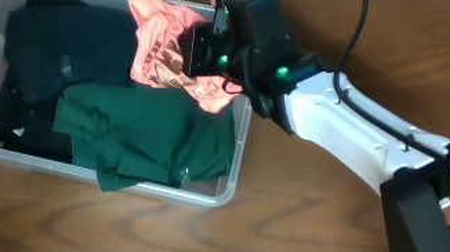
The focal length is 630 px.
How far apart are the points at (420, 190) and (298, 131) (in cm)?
18.8
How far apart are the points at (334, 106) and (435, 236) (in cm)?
16.0
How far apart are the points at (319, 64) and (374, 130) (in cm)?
13.4
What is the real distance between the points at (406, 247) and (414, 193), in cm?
4.6
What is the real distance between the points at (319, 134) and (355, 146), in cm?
6.4
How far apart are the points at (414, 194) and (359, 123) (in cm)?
10.4
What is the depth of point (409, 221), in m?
0.461
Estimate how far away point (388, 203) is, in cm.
47.6
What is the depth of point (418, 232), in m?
0.463
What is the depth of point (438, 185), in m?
0.500
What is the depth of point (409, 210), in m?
0.461
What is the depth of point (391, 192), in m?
0.466
